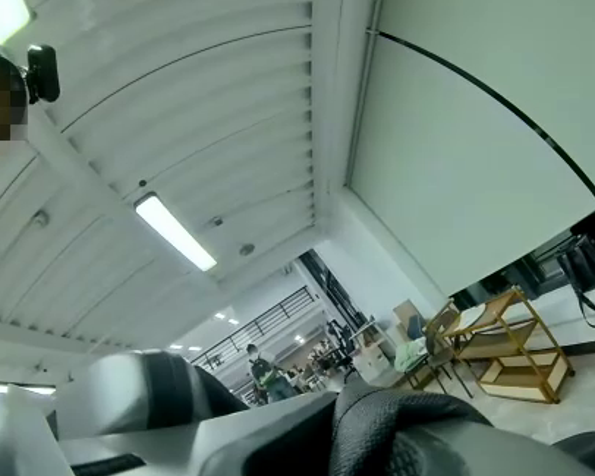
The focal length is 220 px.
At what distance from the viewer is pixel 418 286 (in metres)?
2.06

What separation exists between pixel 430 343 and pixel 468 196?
57.68 inches

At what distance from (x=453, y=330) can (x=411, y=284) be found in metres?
1.00

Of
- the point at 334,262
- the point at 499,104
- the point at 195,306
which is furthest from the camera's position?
the point at 334,262

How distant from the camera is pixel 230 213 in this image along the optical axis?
254.0 cm

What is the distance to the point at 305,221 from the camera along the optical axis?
354.0cm

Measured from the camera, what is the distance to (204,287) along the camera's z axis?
318.6cm

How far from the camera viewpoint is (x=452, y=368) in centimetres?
175.5

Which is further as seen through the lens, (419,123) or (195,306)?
(195,306)

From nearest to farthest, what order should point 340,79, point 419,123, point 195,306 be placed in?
1. point 419,123
2. point 340,79
3. point 195,306

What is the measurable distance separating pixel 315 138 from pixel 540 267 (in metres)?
2.35

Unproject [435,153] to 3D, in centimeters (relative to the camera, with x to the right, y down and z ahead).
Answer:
(95.2, -65.0, 138.8)

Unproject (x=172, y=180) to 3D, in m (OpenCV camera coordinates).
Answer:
(-1.066, -0.506, 1.855)

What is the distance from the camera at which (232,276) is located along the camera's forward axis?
3.42m

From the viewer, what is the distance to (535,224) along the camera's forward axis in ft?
2.86

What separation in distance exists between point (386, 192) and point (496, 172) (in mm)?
1160

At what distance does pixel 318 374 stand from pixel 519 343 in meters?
4.18

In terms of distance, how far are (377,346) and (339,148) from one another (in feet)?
9.28

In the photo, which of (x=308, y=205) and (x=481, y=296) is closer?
(x=481, y=296)

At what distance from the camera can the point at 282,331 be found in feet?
14.04

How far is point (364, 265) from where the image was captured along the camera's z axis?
2.98 metres

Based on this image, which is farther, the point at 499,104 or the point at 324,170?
the point at 324,170

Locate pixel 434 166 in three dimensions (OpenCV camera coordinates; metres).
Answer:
(0.982, -0.573, 1.453)
